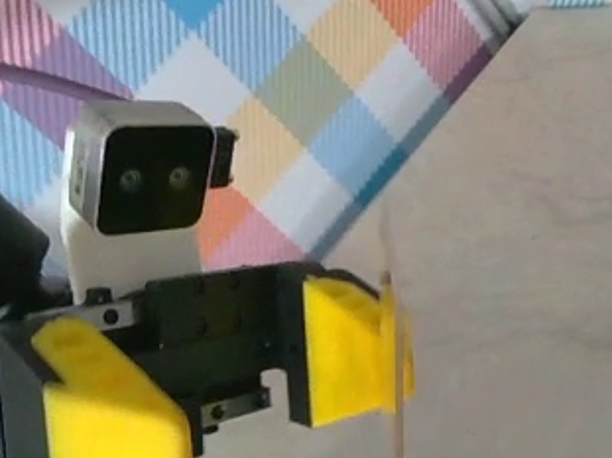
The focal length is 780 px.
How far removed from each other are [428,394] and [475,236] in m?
0.162

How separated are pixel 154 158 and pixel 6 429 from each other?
9.6 cm

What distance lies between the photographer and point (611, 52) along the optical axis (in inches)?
28.57

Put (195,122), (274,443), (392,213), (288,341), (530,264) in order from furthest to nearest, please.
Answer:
(392,213), (274,443), (530,264), (288,341), (195,122)

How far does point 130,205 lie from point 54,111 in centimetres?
53.5

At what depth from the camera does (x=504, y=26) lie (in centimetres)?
94.0

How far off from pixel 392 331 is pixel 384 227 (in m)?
0.535

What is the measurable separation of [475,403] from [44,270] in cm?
33.3

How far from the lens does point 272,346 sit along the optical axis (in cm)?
31.2

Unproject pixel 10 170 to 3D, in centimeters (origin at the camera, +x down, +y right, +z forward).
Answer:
(-5.5, -27.4, 75.7)

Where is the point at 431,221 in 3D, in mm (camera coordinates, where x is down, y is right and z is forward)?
(-8, 124, 749)

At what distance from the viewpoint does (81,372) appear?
21.7cm

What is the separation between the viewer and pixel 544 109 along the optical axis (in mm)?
740

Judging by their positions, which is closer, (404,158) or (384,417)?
(384,417)

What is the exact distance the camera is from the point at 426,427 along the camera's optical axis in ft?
1.874

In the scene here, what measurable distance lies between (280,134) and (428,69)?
208mm

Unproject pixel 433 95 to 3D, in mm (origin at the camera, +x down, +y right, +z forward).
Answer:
(-164, 158, 943)

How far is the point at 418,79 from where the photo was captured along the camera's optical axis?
36.58 inches

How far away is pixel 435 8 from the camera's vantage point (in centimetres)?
92.4

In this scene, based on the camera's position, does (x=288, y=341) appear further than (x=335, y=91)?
No

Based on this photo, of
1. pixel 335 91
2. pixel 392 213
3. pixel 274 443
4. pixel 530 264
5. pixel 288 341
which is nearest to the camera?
pixel 288 341

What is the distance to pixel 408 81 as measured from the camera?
92.4 cm

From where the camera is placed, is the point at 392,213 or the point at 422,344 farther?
the point at 392,213
